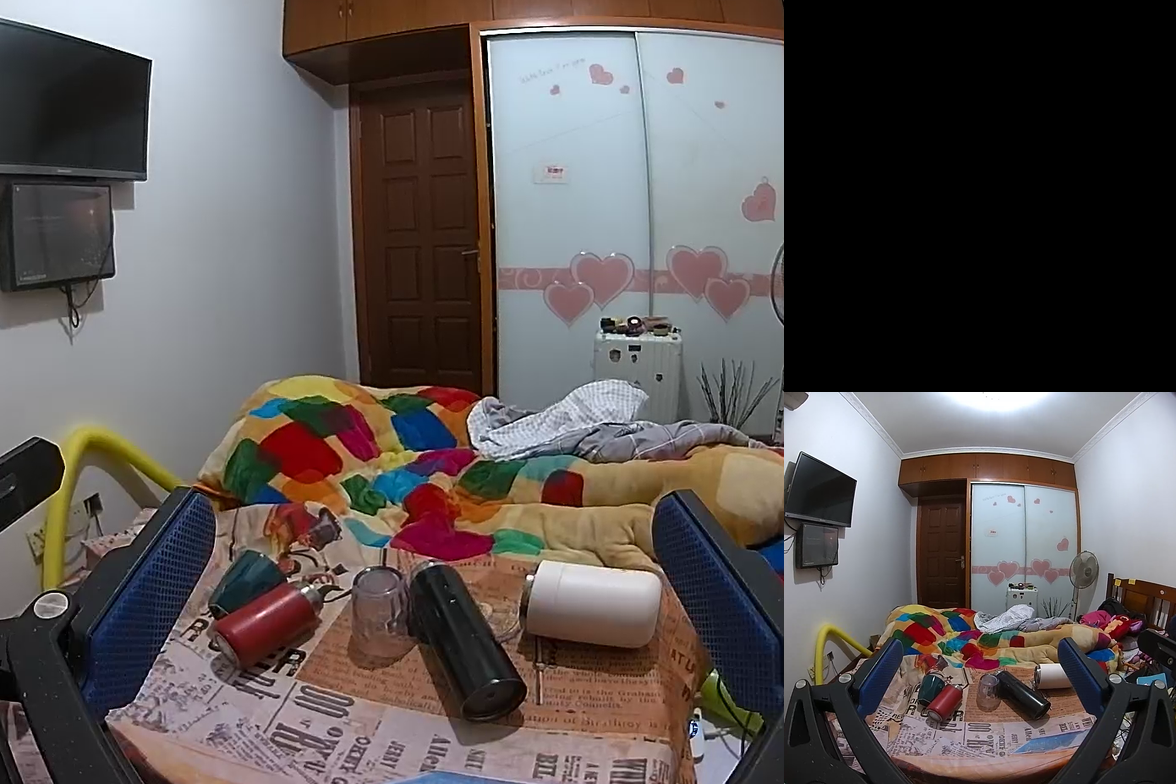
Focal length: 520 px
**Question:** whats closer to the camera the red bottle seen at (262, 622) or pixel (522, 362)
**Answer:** red bottle seen at (262, 622)

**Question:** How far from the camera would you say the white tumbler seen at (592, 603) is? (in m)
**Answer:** 0.5

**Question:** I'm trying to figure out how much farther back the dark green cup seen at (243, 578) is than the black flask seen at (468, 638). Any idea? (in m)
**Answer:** 0.1

